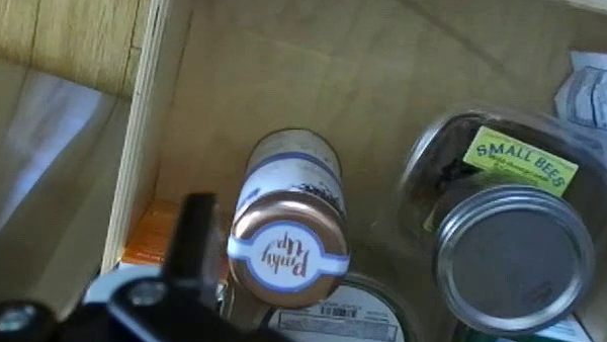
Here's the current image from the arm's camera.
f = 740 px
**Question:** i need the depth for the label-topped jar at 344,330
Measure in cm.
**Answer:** ~50.0 centimeters.

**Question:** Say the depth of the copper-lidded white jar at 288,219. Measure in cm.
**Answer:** ~39.5 centimeters.

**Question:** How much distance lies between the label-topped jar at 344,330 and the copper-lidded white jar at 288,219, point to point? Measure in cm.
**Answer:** ~13.6 centimeters.

